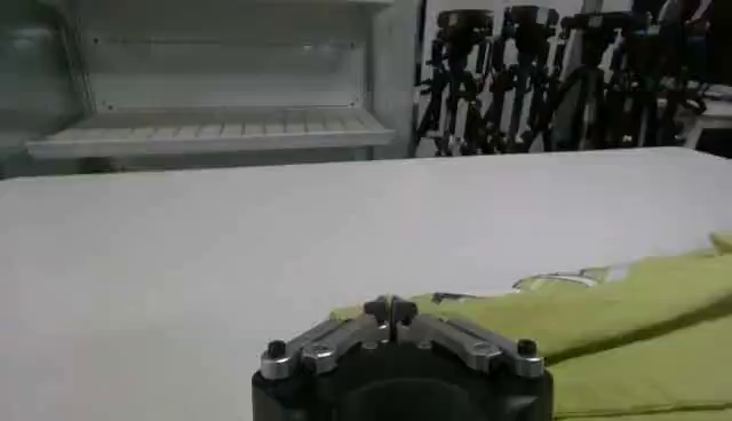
The actual distance between the point at <577, 256> and the point at <259, 275> is close to 307 millimetres.
When the point at <577, 256> and the point at <281, 335> are compared by camera distance, the farther is the point at <577, 256>.
The depth of the point at <88, 183> is 513 millimetres.
